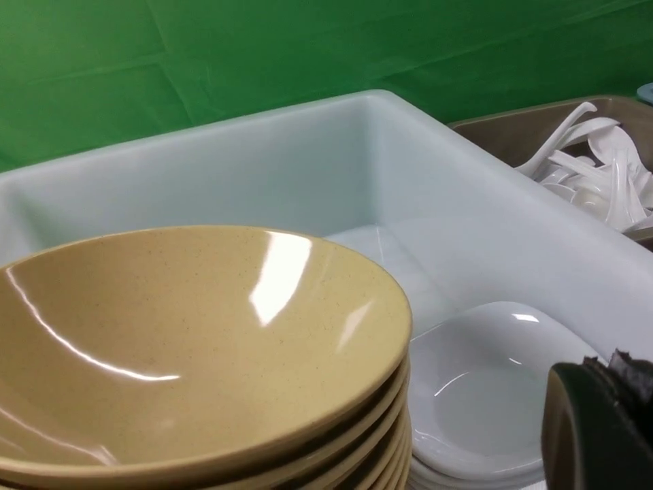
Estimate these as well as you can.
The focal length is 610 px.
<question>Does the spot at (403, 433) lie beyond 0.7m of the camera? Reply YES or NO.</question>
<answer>NO.</answer>
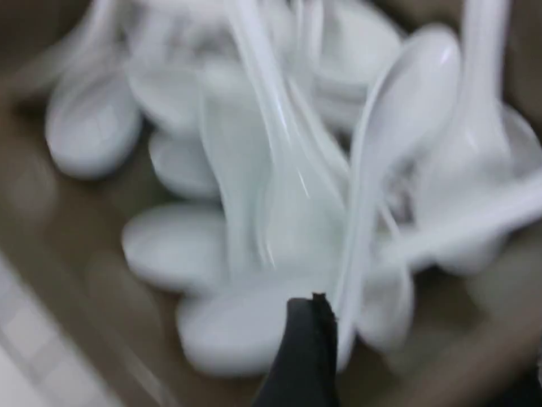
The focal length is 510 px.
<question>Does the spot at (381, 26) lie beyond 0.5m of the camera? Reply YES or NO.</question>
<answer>NO.</answer>
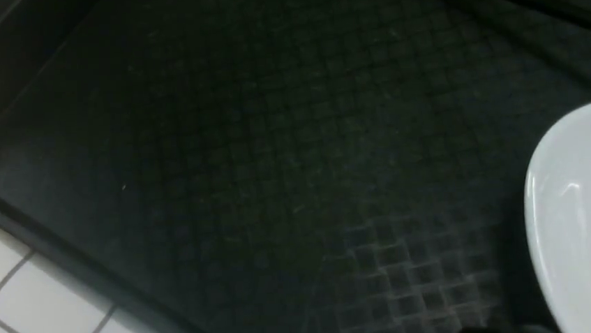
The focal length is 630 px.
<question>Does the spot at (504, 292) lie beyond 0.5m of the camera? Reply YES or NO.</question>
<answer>NO.</answer>
